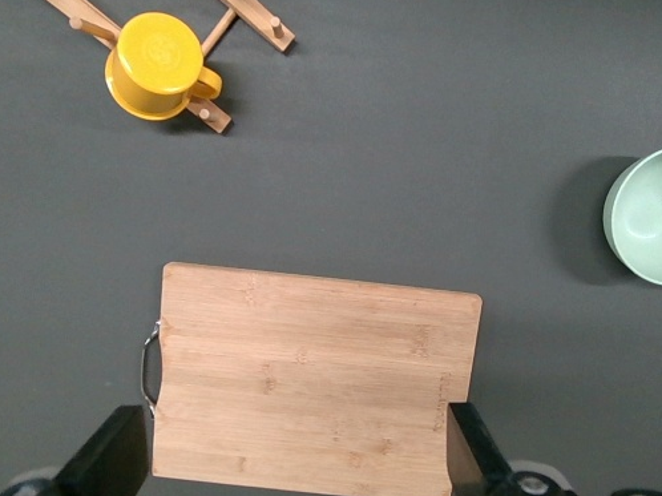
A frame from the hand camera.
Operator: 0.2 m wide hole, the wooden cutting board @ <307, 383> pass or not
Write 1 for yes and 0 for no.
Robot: 0
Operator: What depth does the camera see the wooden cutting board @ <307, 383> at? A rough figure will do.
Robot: Somewhere near 0.54 m.
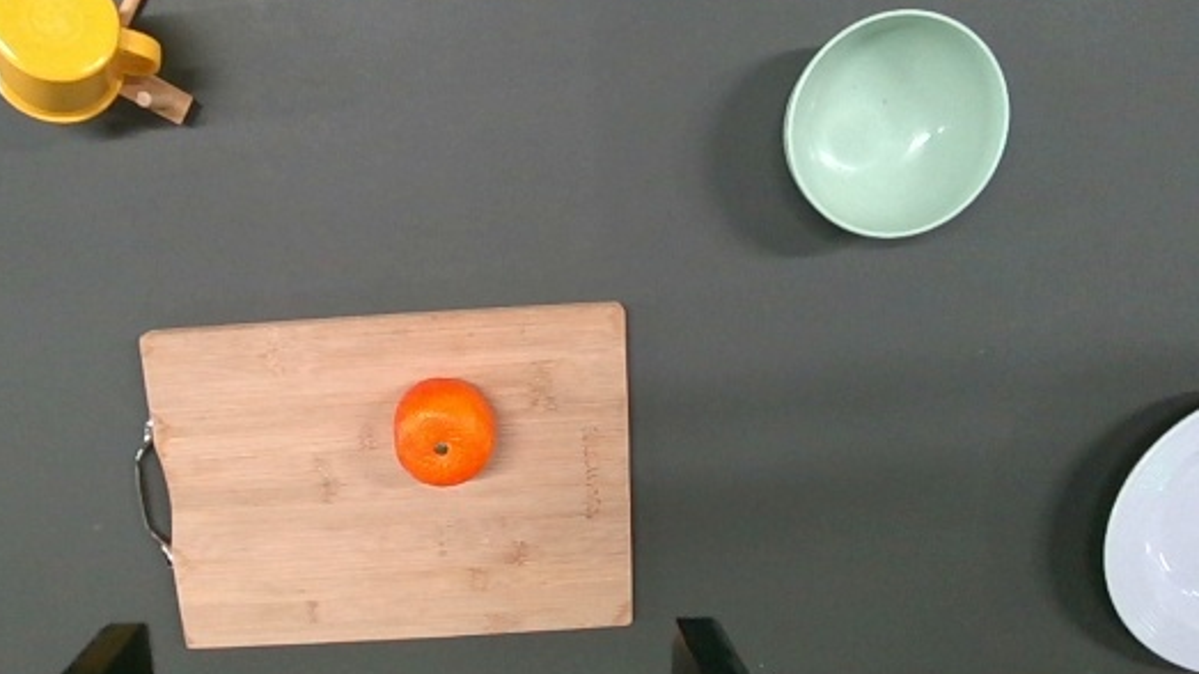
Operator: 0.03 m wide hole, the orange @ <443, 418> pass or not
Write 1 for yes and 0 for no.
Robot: 0
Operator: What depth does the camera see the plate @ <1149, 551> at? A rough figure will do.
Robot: Somewhere near 0.63 m.
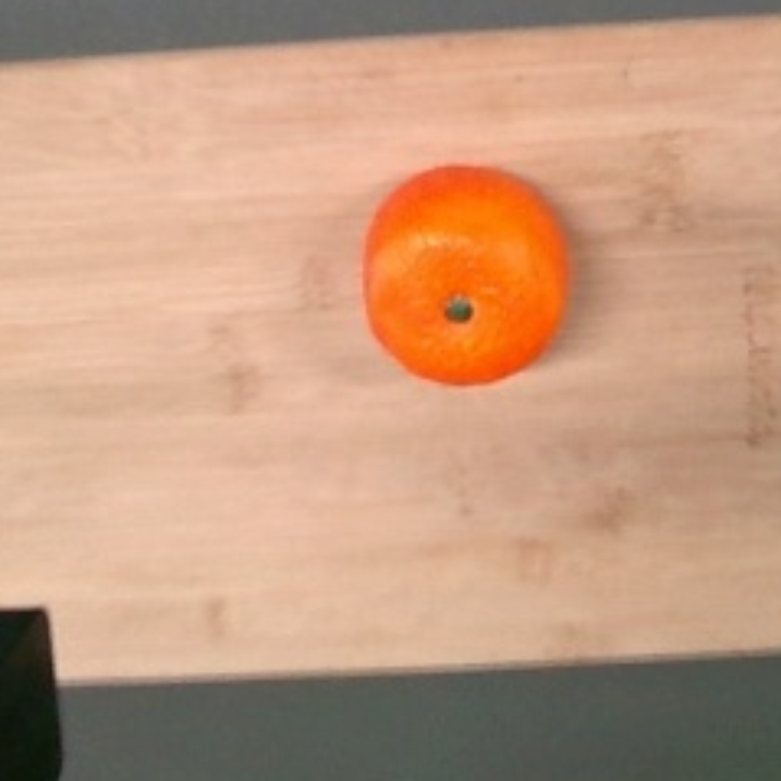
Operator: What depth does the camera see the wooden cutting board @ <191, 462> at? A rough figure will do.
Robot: Somewhere near 0.46 m.
